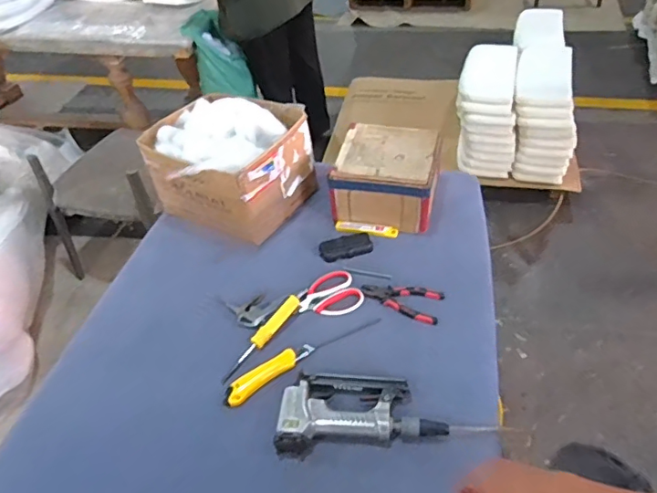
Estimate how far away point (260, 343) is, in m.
0.896
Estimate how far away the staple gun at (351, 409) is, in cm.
79.7
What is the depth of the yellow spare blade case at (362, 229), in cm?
111.1
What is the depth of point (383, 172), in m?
1.090
